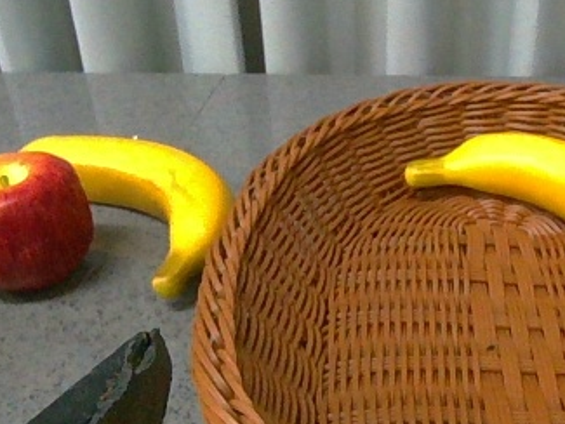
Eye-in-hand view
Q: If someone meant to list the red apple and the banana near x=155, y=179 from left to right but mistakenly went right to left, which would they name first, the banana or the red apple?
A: the banana
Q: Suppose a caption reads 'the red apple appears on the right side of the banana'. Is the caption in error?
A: yes
